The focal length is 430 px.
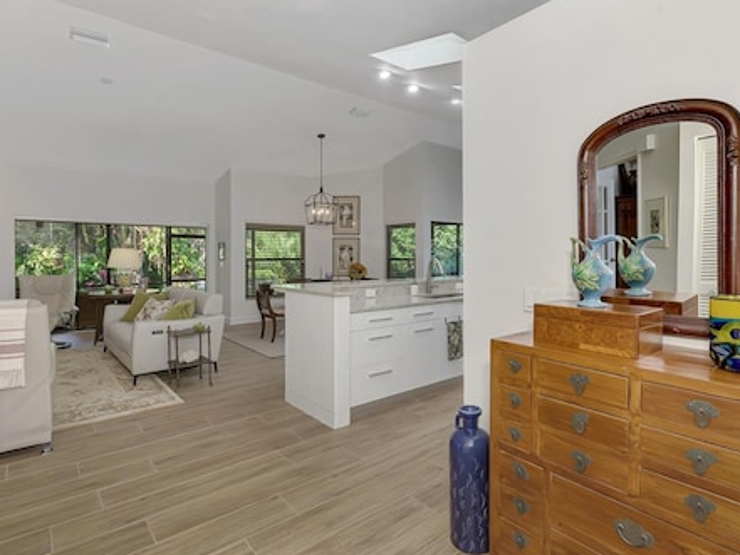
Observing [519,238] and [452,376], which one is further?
[452,376]

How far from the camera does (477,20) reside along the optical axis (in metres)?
3.24

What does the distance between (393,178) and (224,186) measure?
10.8ft

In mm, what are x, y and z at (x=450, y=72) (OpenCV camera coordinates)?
(891, -2268, 4614)

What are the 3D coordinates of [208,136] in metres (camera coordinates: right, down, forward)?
(-2.49, -2.20, 6.60)

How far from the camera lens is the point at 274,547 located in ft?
7.03

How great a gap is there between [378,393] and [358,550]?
167cm

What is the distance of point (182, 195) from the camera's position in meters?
8.23

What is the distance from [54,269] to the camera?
732cm

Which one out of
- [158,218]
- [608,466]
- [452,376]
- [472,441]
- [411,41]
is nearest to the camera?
[608,466]

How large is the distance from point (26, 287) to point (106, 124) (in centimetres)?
295

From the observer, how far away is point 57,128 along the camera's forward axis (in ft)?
19.1

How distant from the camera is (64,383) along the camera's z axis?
4515mm

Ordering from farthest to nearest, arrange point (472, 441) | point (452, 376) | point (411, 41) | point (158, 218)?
point (158, 218)
point (452, 376)
point (411, 41)
point (472, 441)

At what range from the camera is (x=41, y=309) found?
2.98 m

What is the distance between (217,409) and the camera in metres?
3.88

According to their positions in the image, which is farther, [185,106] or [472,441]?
[185,106]

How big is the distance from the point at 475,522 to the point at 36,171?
316 inches

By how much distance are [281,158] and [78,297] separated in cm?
410

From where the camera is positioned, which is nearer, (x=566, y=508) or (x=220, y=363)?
(x=566, y=508)

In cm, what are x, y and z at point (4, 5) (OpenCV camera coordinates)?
(-299, -224, 345)

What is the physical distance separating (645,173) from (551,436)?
1.12 metres

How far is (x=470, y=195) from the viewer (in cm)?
239
